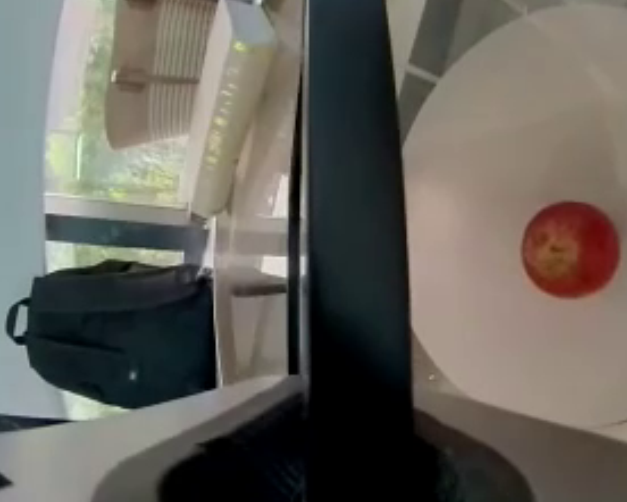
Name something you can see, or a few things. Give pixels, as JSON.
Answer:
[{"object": "small red ball", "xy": [569, 248]}]

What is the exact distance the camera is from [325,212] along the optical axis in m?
0.092

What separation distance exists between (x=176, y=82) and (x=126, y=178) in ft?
1.615

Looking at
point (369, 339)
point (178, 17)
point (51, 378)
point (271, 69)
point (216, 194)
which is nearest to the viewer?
point (369, 339)

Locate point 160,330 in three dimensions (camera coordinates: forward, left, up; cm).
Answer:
(70.7, 32.8, -17.6)

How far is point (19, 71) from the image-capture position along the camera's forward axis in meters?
0.527

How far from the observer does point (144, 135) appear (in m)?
0.579

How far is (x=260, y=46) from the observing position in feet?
0.855

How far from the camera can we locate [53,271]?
764 mm

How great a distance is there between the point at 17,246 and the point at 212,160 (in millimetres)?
701

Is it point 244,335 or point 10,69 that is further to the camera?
point 10,69

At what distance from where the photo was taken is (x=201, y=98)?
1.299ft

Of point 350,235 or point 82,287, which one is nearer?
point 350,235

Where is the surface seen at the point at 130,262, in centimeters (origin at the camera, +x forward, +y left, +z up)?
(79.5, 44.9, -3.5)

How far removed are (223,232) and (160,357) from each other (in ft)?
1.377

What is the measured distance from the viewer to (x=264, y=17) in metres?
0.316

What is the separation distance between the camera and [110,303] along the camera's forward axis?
705mm

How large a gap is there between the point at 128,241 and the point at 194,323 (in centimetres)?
30.4
